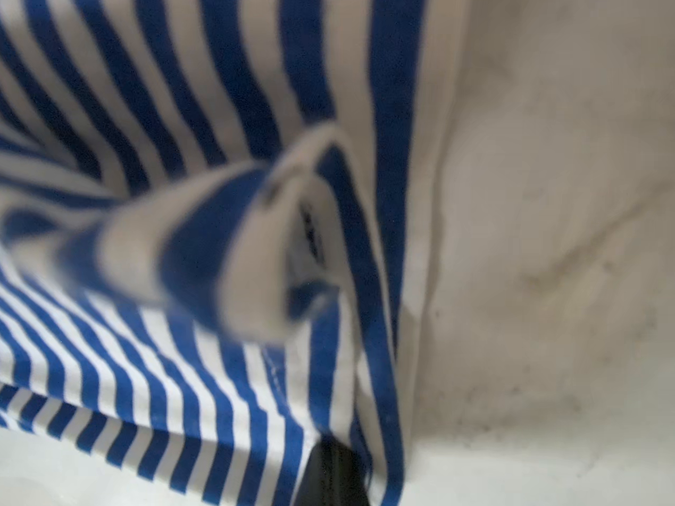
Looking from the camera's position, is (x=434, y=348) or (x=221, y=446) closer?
(x=434, y=348)

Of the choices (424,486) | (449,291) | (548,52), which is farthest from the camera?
(424,486)

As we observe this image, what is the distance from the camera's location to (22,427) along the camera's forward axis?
0.118 m

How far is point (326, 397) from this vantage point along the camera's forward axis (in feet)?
0.255

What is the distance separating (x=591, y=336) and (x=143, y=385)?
109mm

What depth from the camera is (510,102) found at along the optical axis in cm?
4.7

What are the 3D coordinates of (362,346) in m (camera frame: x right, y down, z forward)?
(0.005, 0.018, 0.072)

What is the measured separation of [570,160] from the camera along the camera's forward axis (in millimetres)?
49

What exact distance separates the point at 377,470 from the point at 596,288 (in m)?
0.067

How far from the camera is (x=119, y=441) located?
0.116 m

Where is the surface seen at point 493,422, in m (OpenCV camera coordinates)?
(0.035, 0.036, 0.080)

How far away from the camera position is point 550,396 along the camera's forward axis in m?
0.073

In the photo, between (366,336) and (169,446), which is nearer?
(366,336)

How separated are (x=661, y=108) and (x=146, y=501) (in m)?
0.199

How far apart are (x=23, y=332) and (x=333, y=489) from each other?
0.290 feet

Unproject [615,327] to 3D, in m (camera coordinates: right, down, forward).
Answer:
(0.047, 0.012, 0.061)

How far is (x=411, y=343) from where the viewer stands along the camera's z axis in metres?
0.071

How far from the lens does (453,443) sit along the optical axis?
0.284ft

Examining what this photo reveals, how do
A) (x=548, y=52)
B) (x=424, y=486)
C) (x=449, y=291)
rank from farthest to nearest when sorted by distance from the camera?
(x=424, y=486), (x=449, y=291), (x=548, y=52)

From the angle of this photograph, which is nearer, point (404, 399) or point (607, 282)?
point (607, 282)

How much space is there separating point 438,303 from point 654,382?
4.1 centimetres

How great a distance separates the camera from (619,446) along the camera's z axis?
76 mm
